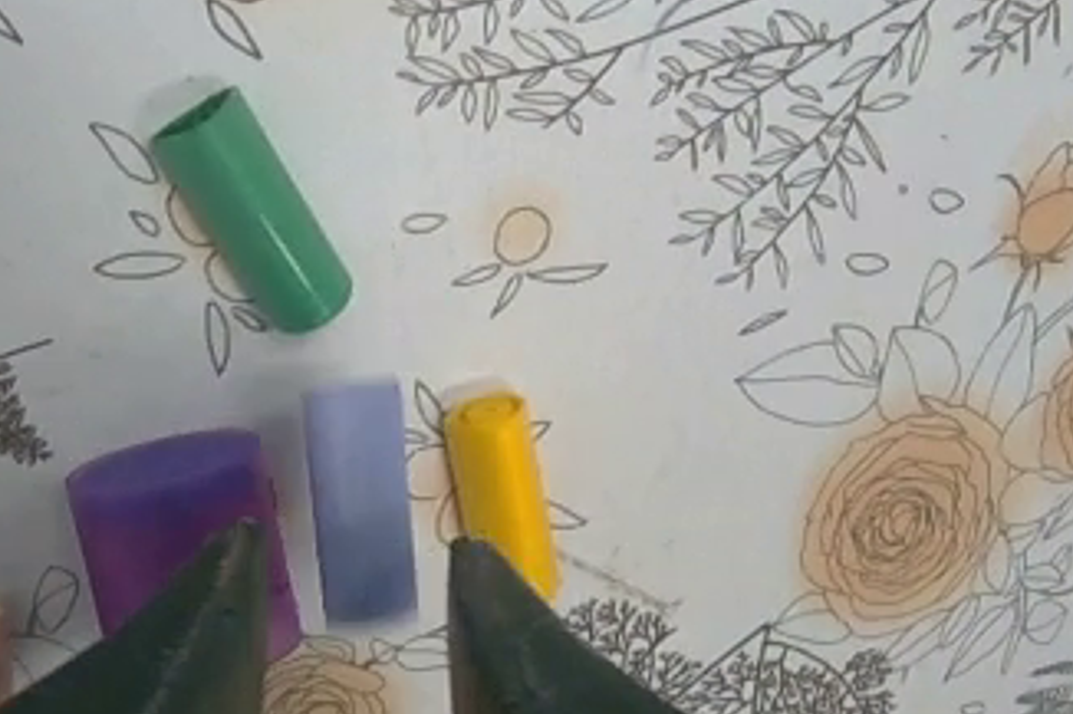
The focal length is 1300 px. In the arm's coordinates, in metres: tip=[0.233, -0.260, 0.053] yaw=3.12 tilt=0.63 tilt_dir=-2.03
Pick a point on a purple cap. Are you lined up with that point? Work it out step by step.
Purple cap: pixel (153, 498)
Where the gripper would land if lowered straight down: (283, 464)
Offset right in the image ≈ -0.019 m
Offset up in the image ≈ 0.002 m
Image right, in the arm's axes = (cos(yaw), sin(yaw)) = (cos(3.12), sin(3.12)) = (-1.000, 0.022)
Image up, in the arm's axes = (-sin(yaw), cos(yaw)) = (-0.022, -1.000)
Move = offset right · image right + offset up · image up = -0.019 · (-1.000, 0.022) + 0.002 · (-0.022, -1.000) = (0.019, -0.002) m
New position = tip + move = (0.233, -0.260) + (0.019, -0.002) = (0.252, -0.262) m
Distance to move = √(0.019² + (-0.002)²) = 0.019 m
Lined up (within 0.02 m)? 0.019 < 0.02, so yes
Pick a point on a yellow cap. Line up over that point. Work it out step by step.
Yellow cap: pixel (492, 439)
Where the gripper would land if lowered straight down: (283, 464)
Offset right in the image ≈ 0.029 m
Offset up in the image ≈ 0.004 m
Image right, in the arm's axes = (cos(yaw), sin(yaw)) = (cos(3.12), sin(3.12)) = (-1.000, 0.022)
Image up, in the arm's axes = (-sin(yaw), cos(yaw)) = (-0.022, -1.000)
Move = offset right · image right + offset up · image up = 0.029 · (-1.000, 0.022) + 0.004 · (-0.022, -1.000) = (-0.029, -0.003) m
New position = tip + move = (0.233, -0.260) + (-0.029, -0.003) = (0.204, -0.263) m
Distance to move = √((-0.029)² + (-0.003)²) = 0.029 m
Already lined up (within 0.02 m)? 0.029 ≥ 0.02, so no
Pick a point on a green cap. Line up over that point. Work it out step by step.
Green cap: pixel (212, 149)
Where the gripper would land if lowered straight down: (283, 464)
Offset right in the image ≈ -0.010 m
Offset up in the image ≈ 0.045 m
Image right, in the arm's axes = (cos(yaw), sin(yaw)) = (cos(3.12), sin(3.12)) = (-1.000, 0.022)
Image up, in the arm's axes = (-sin(yaw), cos(yaw)) = (-0.022, -1.000)
Move = offset right · image right + offset up · image up = -0.010 · (-1.000, 0.022) + 0.045 · (-0.022, -1.000) = (0.009, -0.045) m
New position = tip + move = (0.233, -0.260) + (0.009, -0.045) = (0.242, -0.305) m
Distance to move = √(0.009² + (-0.045)²) = 0.046 m
Already lined up (within 0.02 m)? 0.046 ≥ 0.02, so no
